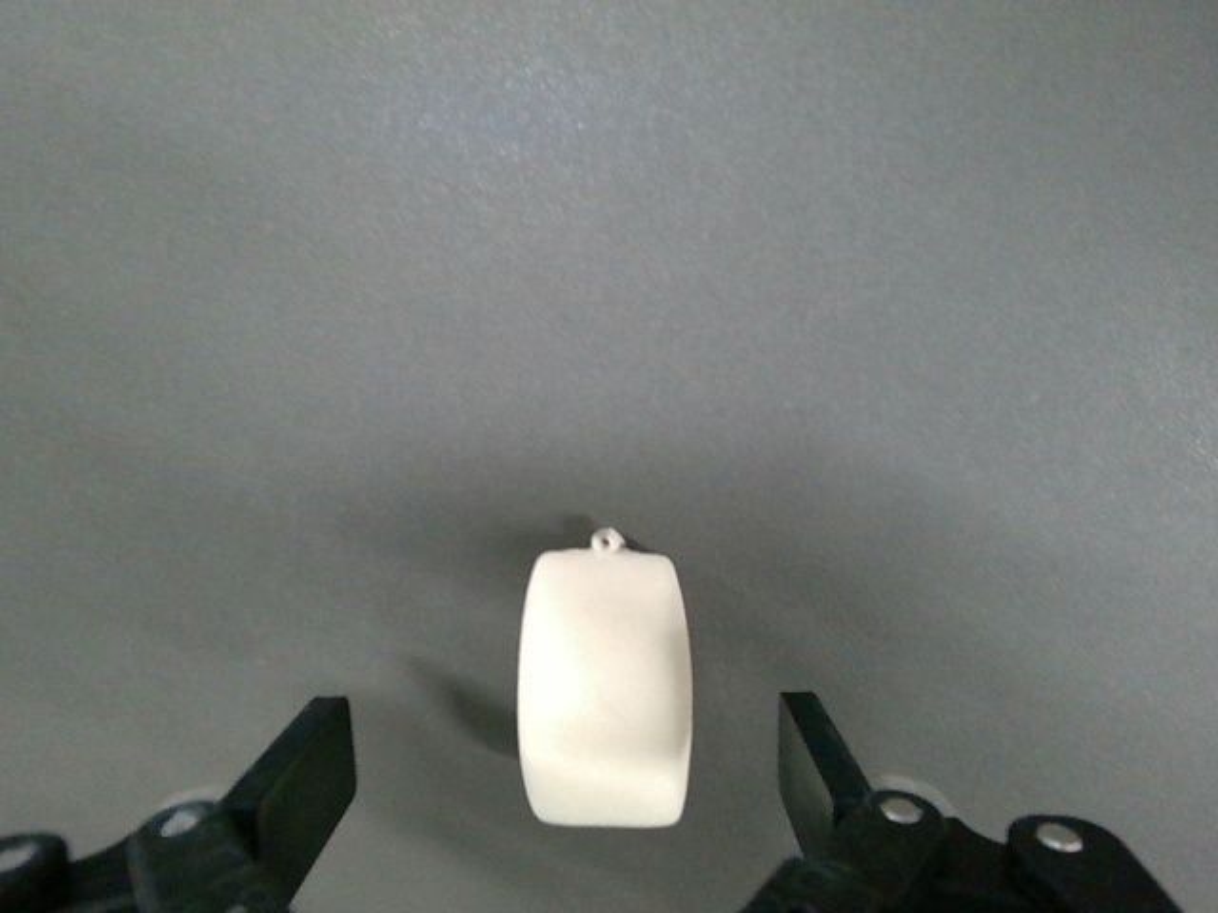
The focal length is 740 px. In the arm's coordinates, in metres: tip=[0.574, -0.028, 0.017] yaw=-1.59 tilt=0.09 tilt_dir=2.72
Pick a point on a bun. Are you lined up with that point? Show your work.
Bun: at (602, 689)
Where the gripper would land: (568, 743)
Offset right in the picture ≈ 0.010 m
Offset up in the picture ≈ 0.021 m
Picture right, in the arm's axes = (cos(yaw), sin(yaw)) = (cos(-1.59), sin(-1.59)) = (-0.019, -1.000)
Picture up, in the arm's axes = (-sin(yaw), cos(yaw)) = (1.000, -0.019)
Move = offset right · picture right + offset up · picture up = 0.010 · (-0.019, -1.000) + 0.021 · (1.000, -0.019) = (0.021, -0.010) m
Goal = tip + move = (0.574, -0.028) + (0.021, -0.010) = (0.595, -0.038) m
Distance to move = √(0.021² + (-0.010)²) = 0.023 m
Lined up (within 0.02 m)? 0.023 ≥ 0.02, so no
